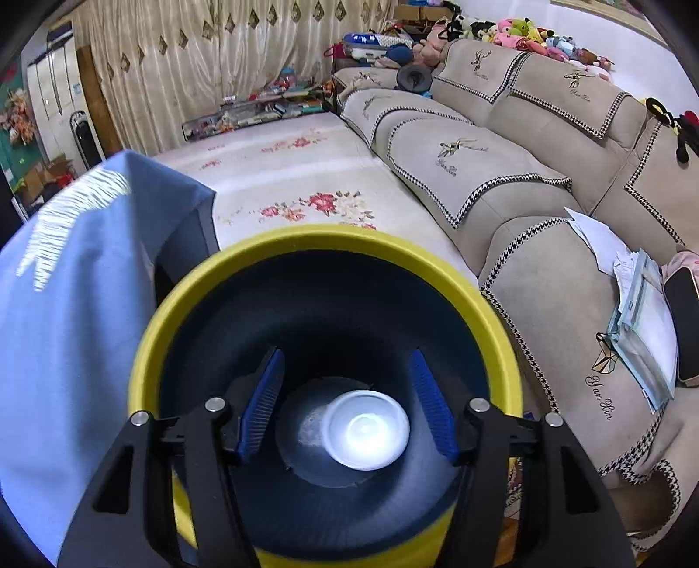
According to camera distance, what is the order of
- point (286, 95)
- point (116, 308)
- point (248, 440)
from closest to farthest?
point (248, 440) < point (116, 308) < point (286, 95)

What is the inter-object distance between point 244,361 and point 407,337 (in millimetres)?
134

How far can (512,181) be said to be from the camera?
630mm

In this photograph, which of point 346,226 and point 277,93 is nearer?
point 346,226

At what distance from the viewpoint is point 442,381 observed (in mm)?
83

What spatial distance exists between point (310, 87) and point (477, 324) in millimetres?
2457

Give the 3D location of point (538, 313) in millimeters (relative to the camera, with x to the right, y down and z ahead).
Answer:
(429, 61, 489)

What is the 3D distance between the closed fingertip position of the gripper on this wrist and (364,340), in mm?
93

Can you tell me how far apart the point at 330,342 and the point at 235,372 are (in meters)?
0.085

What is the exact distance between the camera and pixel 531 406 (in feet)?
1.808

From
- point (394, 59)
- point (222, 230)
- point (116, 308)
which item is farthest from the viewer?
point (394, 59)

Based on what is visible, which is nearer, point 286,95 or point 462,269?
point 462,269

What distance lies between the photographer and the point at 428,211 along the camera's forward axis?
0.977 meters

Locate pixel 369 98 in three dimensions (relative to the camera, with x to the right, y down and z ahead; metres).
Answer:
(0.128, -1.056, 1.244)

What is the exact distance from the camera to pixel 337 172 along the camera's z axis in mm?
1185

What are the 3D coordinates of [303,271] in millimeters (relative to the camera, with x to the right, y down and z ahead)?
(-34, -12, 207)

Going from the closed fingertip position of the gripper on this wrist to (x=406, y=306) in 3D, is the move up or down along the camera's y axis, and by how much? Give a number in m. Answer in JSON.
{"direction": "up", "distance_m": 0.022}

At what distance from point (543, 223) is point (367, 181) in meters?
0.780

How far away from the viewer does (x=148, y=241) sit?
25.0 cm

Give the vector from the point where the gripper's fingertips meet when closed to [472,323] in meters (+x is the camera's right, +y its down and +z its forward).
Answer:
(0.078, -0.013, 0.026)

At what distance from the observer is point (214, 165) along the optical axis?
1352 mm

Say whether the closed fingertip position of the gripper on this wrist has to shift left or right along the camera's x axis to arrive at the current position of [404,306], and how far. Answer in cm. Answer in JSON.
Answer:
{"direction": "right", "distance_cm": 4.2}

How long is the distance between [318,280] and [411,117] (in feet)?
3.715

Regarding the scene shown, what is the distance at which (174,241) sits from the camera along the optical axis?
0.309m

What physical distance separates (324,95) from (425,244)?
1.841 metres

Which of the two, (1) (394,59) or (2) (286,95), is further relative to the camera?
(2) (286,95)

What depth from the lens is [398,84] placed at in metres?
1.399
